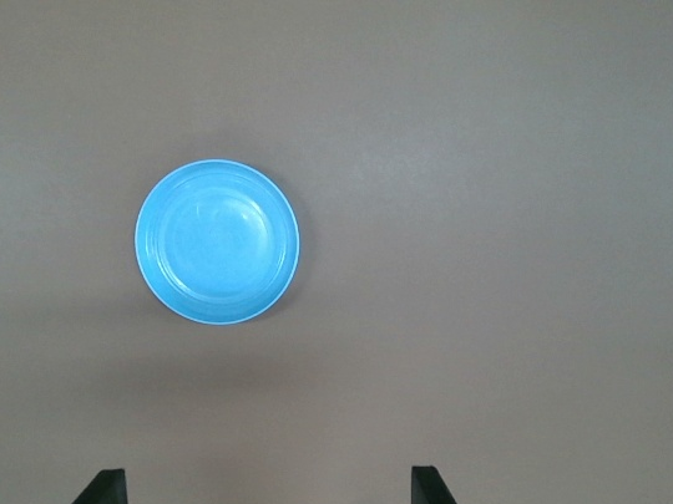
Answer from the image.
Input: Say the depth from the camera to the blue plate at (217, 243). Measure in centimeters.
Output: 59.9 centimeters, roughly.
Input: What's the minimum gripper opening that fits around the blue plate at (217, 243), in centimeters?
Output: About 19.8 centimeters.
